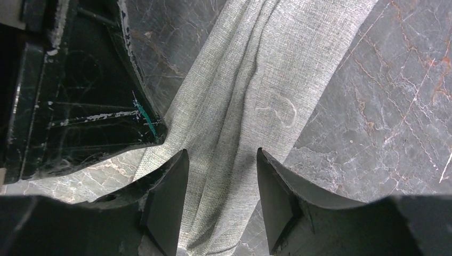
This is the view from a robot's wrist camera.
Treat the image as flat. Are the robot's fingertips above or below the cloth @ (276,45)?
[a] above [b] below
b
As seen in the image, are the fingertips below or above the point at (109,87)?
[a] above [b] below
b
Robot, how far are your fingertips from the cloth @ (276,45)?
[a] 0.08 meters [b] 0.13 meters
a
